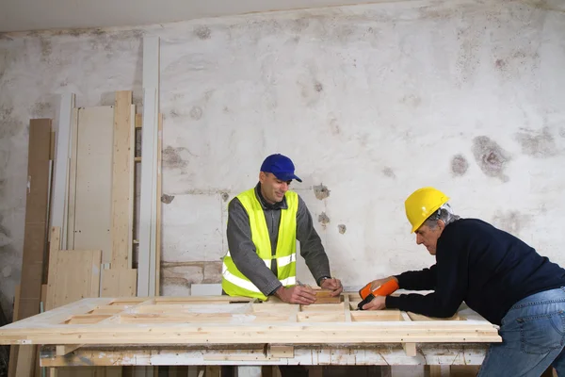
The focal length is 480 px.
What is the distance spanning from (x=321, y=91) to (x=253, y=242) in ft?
5.83

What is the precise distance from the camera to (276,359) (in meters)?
2.24

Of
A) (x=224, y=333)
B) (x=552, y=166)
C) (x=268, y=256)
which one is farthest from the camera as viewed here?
(x=552, y=166)

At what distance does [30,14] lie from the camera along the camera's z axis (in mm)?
4246

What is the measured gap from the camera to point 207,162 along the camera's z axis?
427 centimetres

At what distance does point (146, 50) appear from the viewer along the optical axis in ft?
14.3

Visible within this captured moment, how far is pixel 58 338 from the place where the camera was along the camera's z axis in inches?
83.9

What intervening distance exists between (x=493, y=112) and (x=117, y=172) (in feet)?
10.8

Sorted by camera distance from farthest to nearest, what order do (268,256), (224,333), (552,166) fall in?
(552,166) > (268,256) > (224,333)

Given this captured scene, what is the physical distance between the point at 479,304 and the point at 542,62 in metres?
2.77

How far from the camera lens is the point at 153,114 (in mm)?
4246

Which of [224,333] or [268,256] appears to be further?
[268,256]

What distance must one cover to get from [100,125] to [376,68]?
8.27ft

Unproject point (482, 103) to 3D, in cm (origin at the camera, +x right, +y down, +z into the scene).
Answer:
(171, -73, 410)

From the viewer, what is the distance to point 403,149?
412cm

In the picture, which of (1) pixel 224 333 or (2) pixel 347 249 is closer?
(1) pixel 224 333

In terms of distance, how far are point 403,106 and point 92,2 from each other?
2776 mm

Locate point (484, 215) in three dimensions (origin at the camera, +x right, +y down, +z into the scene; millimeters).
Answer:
(1698, 226, 4023)

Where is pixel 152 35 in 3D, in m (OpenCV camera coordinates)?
(-1.21, -1.41, 4.43)

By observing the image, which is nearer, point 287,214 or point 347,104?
point 287,214

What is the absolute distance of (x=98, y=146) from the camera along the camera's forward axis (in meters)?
4.28

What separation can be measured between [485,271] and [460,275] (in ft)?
0.35

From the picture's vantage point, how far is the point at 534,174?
401cm
